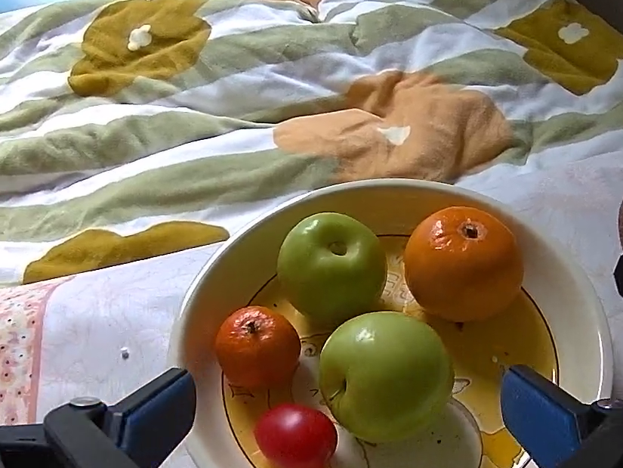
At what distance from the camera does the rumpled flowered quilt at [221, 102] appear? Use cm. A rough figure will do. It's 74 cm away.
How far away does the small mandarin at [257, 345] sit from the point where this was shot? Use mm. 241 mm or so.
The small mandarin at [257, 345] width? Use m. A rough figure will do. Approximately 0.04 m.
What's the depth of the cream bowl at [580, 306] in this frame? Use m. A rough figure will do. The depth is 0.25 m.
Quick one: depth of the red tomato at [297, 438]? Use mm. Looks like 216 mm.
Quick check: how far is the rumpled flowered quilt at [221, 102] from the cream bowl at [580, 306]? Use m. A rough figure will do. approx 0.61 m
